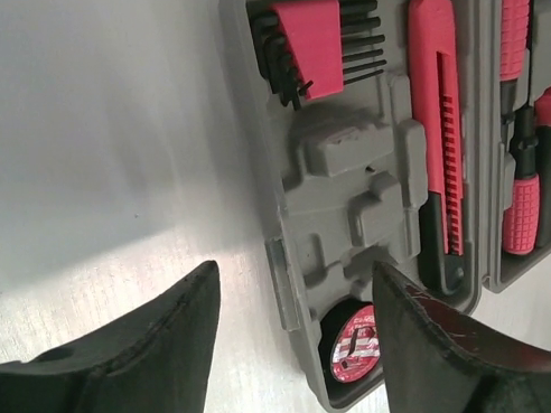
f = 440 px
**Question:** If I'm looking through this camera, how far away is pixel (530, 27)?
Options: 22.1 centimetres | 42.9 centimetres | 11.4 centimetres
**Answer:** 22.1 centimetres

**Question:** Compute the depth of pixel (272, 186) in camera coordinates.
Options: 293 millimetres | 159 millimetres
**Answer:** 159 millimetres

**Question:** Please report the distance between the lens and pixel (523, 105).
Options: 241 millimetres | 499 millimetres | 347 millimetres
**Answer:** 241 millimetres

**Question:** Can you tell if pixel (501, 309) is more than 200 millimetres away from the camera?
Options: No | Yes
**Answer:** Yes

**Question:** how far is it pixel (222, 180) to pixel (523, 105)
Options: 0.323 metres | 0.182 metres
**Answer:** 0.182 metres

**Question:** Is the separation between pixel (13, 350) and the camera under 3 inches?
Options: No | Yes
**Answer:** No

